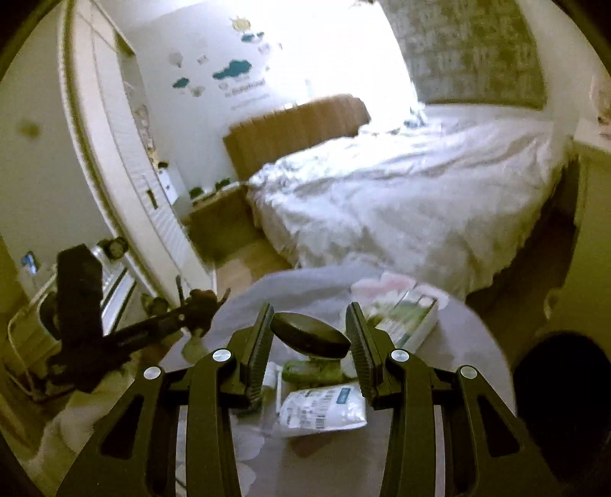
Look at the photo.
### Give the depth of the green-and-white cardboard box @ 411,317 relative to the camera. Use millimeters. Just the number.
260

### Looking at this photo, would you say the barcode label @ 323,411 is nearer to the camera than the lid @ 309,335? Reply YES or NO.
NO.

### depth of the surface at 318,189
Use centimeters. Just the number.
133.4

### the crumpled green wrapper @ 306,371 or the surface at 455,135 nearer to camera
crumpled green wrapper @ 306,371

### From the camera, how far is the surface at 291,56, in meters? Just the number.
1.894

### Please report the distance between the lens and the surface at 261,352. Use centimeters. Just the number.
9.1

